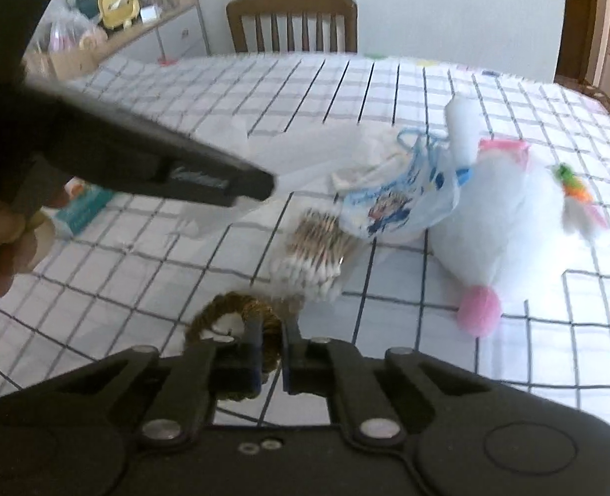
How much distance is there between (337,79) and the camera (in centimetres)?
47.6

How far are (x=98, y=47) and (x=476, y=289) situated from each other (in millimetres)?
1010

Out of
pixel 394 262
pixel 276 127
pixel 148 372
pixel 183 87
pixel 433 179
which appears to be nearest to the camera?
pixel 148 372

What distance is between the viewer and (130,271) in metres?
0.268

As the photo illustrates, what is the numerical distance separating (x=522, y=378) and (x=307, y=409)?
132 millimetres

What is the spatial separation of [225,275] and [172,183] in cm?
15.1

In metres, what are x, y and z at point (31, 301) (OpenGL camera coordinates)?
(-0.233, -0.048, -0.252)

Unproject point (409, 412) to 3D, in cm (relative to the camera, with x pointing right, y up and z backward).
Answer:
(2.3, -3.5, -7.2)

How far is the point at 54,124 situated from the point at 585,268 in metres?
0.340

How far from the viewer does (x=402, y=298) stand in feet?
0.773

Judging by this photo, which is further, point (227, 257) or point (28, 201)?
point (227, 257)

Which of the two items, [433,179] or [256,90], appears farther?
[256,90]

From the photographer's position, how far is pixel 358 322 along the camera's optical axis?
227 millimetres

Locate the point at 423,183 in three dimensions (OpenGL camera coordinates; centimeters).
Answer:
(8.1, 4.3, -24.0)

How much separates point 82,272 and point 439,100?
44.1 cm

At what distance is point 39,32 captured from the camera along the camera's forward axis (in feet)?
2.119

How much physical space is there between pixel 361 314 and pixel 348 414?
17.1 cm

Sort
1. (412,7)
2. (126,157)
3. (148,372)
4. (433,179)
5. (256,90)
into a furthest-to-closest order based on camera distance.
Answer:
(412,7) → (256,90) → (433,179) → (126,157) → (148,372)

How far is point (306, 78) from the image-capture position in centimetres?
48.6

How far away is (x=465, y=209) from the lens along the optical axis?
199 millimetres

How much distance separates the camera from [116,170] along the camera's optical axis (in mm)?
100

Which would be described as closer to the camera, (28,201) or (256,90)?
(28,201)

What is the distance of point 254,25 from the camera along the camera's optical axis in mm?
1084
